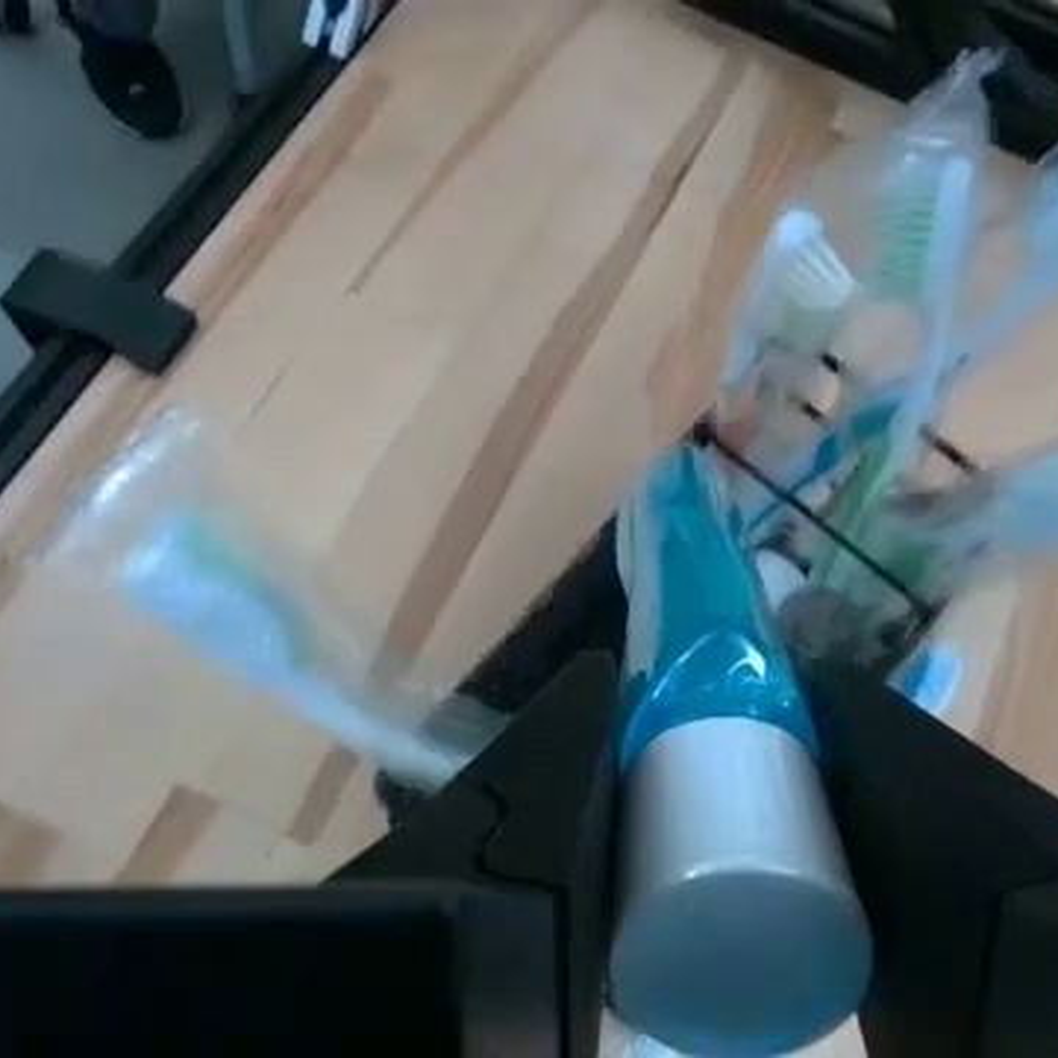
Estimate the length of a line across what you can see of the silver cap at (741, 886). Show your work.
Real size ≈ 1.9 cm
Endpoints: (621, 886), (850, 886)
Size in pixels = 850 − 621 = 229 px
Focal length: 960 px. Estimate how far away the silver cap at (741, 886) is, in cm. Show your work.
Distance = focal length × real size ÷ size in pixels = 960 × 1.9 ÷ 229 = 8.0 cm
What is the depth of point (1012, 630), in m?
0.336
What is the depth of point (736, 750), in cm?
8.9
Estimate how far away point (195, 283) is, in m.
0.337
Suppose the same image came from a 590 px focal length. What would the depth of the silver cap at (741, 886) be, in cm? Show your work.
Distance = focal length × real size ÷ size in pixels = 590 × 1.9 ÷ 229 = 4.9 cm
